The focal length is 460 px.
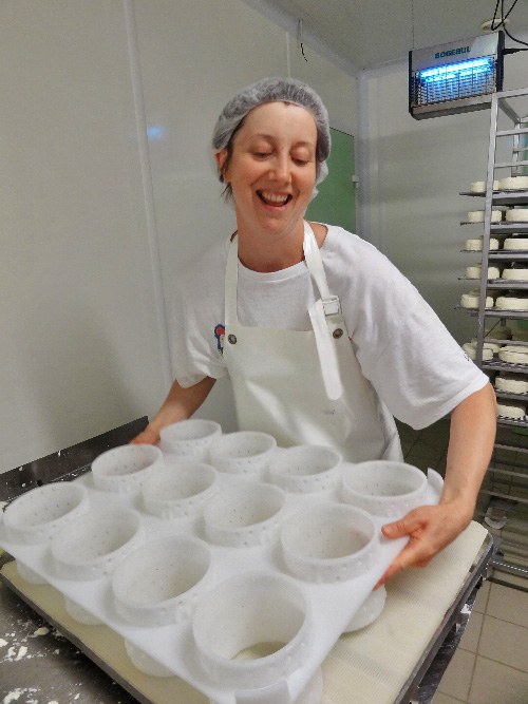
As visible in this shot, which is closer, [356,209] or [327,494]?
[327,494]

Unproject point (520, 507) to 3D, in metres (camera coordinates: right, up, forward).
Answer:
(1.46, -0.89, 2.62)

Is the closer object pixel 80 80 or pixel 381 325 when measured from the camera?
pixel 381 325

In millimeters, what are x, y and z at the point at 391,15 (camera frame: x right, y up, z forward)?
(713, 1887, 2570)

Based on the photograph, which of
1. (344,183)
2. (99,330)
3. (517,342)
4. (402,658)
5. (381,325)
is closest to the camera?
(402,658)

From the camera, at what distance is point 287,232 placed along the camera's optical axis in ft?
3.43

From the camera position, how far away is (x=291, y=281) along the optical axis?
110 centimetres

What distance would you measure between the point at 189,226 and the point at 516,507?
2344 mm

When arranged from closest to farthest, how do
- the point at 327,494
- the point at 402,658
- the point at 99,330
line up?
the point at 402,658 < the point at 327,494 < the point at 99,330

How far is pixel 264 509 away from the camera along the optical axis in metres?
0.86

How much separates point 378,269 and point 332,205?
225 centimetres

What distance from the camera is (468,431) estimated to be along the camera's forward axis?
36.6 inches

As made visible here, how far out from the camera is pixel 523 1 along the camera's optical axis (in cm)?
251

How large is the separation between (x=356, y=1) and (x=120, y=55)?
1.55 metres

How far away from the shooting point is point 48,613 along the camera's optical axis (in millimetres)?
752

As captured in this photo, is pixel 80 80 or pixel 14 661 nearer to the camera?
pixel 14 661

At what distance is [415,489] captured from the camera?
32.3 inches

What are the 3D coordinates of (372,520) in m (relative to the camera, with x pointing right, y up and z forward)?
(0.17, -0.26, 0.72)

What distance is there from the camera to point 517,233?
88.8 inches

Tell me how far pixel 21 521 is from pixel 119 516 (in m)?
0.20

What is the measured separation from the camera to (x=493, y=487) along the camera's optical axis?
2.59m

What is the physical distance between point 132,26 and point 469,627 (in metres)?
2.64

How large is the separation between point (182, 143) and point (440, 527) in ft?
5.54
